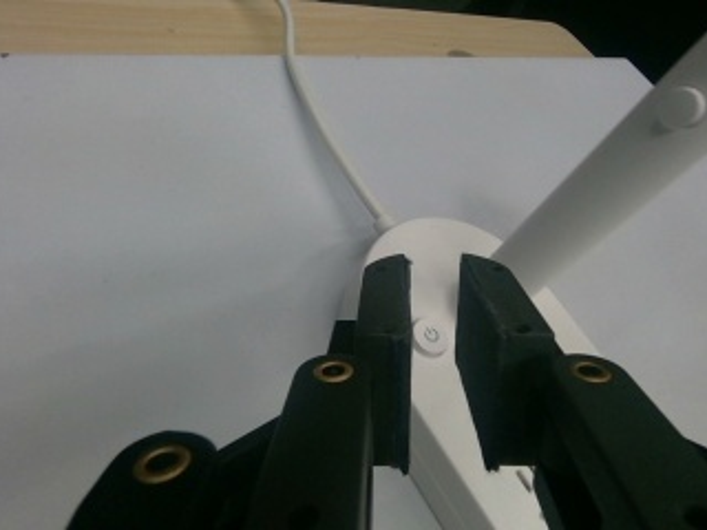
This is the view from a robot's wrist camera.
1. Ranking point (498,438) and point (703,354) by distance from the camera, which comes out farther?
point (703,354)
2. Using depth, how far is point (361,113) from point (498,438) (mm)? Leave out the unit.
252
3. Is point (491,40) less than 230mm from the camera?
No.
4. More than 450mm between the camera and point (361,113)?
No.
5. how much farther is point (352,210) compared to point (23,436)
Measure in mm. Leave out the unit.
98
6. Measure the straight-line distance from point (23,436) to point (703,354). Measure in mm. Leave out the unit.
347
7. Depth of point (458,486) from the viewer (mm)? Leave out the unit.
157
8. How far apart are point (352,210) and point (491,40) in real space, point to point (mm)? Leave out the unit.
341
